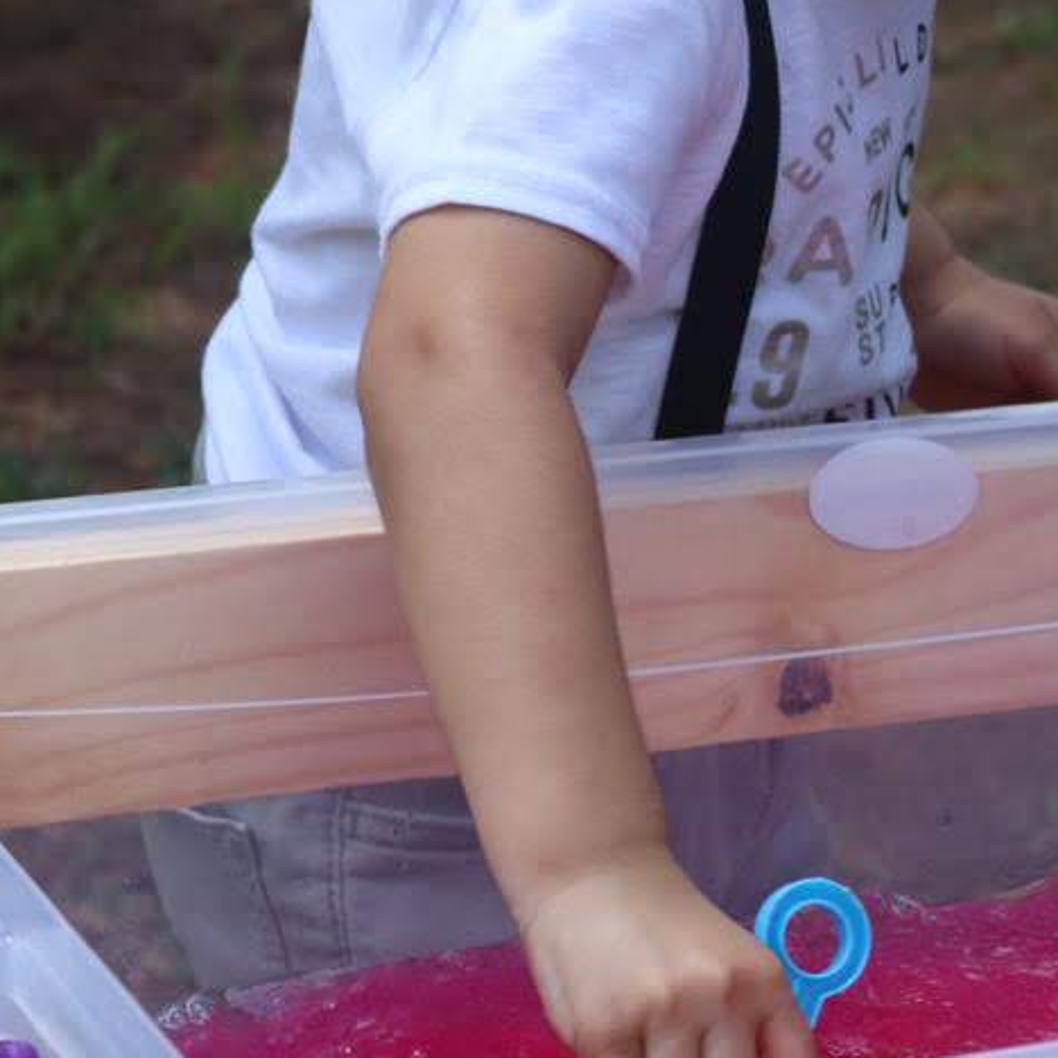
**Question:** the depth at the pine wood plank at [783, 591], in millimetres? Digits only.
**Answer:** 2076

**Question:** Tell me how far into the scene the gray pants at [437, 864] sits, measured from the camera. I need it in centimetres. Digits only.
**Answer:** 208.6

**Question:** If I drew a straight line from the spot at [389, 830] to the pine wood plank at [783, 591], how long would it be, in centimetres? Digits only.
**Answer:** 16.9

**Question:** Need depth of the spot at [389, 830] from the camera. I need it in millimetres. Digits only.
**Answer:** 2071

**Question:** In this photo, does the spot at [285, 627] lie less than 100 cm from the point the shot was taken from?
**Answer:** no

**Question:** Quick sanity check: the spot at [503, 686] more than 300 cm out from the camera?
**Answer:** no

